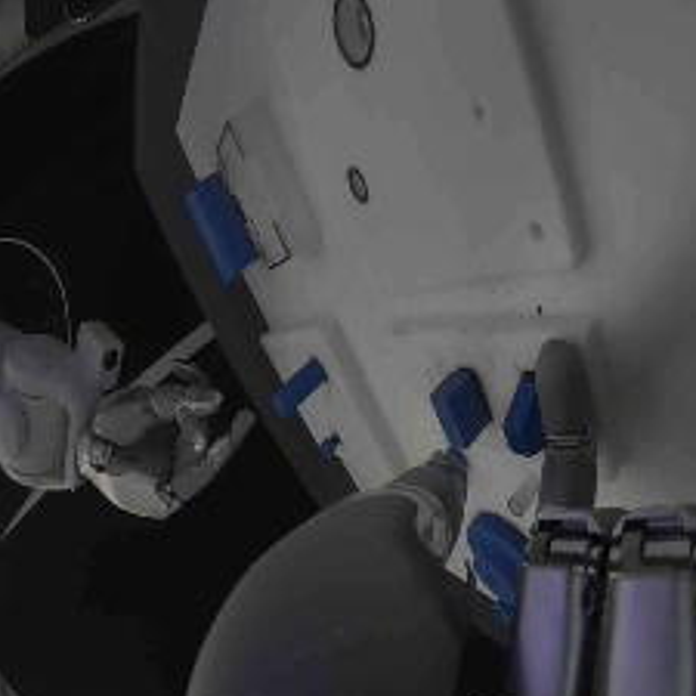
* **sensor-to-spot at 406,236 distance:** 16 cm
* **closest to lens, the spot at 453,255 or the spot at 242,112:** The spot at 453,255
* **depth at the spot at 490,20:** 9 cm
